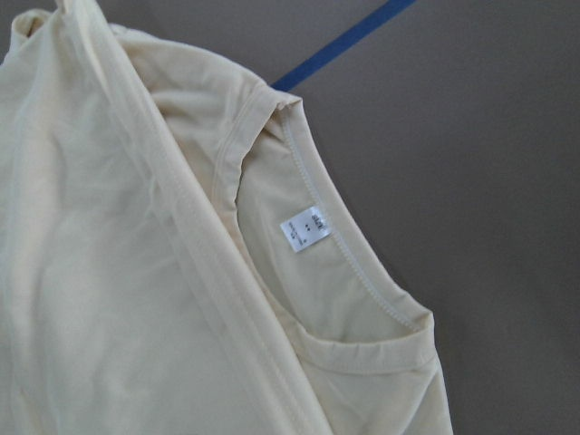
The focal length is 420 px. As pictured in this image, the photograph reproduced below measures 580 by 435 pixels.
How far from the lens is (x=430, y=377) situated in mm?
236

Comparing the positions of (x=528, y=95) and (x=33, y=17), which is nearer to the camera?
(x=528, y=95)

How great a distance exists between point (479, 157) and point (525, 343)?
10.5 centimetres

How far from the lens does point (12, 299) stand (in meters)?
0.300

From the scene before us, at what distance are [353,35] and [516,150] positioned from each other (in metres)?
0.117

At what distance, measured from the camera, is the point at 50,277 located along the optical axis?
0.297 m

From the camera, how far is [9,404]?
307 millimetres

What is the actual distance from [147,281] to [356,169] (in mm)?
159

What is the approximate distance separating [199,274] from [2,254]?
6.28 inches

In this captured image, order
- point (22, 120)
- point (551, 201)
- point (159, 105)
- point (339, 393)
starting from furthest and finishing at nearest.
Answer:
point (22, 120), point (159, 105), point (339, 393), point (551, 201)

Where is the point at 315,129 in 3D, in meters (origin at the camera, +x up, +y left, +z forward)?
(0.054, -0.015, 0.262)

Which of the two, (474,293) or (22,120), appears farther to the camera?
(22,120)

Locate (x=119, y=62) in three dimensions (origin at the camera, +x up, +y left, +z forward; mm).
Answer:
(103, 115, 281)

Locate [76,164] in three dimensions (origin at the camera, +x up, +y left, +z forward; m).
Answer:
(0.037, 0.153, 0.300)

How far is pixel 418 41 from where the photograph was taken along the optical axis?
0.811 feet

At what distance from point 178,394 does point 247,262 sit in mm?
101

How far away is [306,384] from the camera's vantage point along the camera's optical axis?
9.93 inches

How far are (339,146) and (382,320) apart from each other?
10.7 centimetres

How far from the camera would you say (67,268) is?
0.296m

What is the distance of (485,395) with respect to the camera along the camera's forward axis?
23.3 centimetres

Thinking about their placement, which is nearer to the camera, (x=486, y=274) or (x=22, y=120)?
(x=486, y=274)

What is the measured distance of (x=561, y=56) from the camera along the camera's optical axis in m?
0.227

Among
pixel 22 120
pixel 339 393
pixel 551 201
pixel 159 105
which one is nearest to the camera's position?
pixel 551 201
